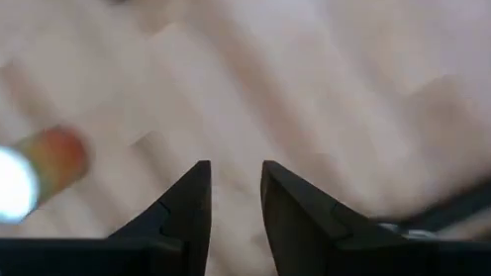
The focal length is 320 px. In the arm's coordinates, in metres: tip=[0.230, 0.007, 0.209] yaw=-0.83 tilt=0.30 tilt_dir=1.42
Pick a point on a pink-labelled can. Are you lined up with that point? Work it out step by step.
Pink-labelled can: pixel (21, 172)
Where the gripper would land: (259, 111)
Error right in the picture ≈ -0.190 m
Error up in the picture ≈ -0.045 m
Picture right, in the arm's axes = (cos(yaw), sin(yaw)) = (cos(-0.83), sin(-0.83)) = (0.675, -0.738)
Picture up, in the arm's axes = (-sin(yaw), cos(yaw)) = (0.738, 0.675)
Move = error right × picture right + error up × picture up = -0.190 × (0.675, -0.738) + (-0.045) × (0.738, 0.675) = (-0.161, 0.110) m
Target = tip + move = (0.230, 0.007) + (-0.161, 0.110) = (0.069, 0.117) m
Length of the move = √((-0.161)² + 0.110²) = 0.195 m
Lined up (within 0.02 m)? 0.195 ≥ 0.02, so no
